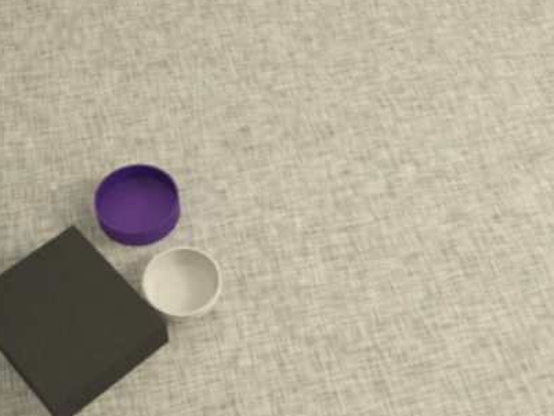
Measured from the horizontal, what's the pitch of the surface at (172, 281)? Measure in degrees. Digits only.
0

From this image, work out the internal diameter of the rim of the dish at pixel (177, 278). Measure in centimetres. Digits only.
5

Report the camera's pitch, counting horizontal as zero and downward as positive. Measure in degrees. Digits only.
56

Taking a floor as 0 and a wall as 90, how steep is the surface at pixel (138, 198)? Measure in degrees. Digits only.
0

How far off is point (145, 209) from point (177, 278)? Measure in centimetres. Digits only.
7

